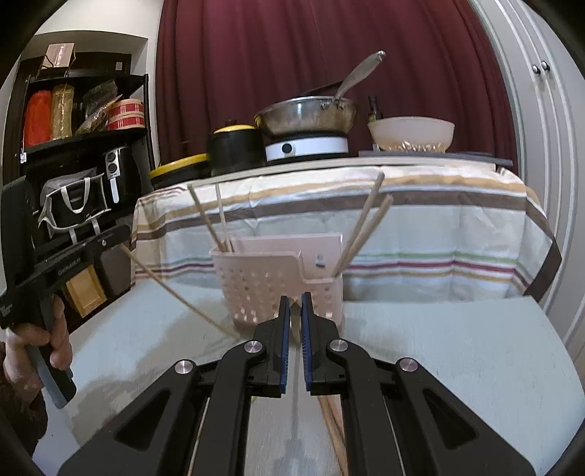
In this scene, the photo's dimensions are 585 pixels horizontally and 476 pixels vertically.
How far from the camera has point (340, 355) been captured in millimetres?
67

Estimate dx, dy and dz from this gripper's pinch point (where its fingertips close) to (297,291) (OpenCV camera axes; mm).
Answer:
(4, 21, 160)

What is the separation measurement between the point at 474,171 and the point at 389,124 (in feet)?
0.699

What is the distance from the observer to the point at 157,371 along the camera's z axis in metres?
0.263

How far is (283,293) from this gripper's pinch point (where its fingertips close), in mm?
168

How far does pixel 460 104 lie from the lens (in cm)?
59.3

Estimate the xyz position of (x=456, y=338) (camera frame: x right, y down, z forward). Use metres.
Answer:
(0.240, 0.135, 0.248)

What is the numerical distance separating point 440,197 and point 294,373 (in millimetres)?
389

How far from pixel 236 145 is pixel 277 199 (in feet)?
1.100

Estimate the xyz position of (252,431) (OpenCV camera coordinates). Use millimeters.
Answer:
(-45, 202, 181)

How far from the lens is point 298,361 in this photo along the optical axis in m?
0.275

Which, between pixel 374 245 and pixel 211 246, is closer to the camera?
pixel 374 245

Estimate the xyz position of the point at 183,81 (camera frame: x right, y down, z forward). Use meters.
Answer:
(-0.628, -0.940, 0.895)

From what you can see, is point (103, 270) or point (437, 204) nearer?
point (437, 204)

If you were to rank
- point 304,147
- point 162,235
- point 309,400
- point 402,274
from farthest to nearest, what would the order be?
point 162,235 → point 304,147 → point 402,274 → point 309,400

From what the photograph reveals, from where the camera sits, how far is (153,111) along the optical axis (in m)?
0.908

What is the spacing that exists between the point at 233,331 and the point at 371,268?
0.988 feet

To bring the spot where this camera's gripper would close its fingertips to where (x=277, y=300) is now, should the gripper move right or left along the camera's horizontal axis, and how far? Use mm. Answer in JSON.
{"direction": "left", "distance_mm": 24}

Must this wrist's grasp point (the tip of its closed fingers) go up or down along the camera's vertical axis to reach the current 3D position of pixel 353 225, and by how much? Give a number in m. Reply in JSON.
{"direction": "up", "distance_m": 0.081}

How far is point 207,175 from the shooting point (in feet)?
2.681

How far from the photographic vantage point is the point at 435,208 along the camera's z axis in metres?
0.361

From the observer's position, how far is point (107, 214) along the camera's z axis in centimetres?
70.7

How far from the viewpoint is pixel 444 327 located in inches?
10.88

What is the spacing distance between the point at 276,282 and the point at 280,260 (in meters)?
0.034

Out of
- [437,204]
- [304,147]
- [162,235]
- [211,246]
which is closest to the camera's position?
[437,204]

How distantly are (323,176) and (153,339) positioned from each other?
0.474 metres

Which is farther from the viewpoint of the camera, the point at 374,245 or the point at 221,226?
the point at 221,226
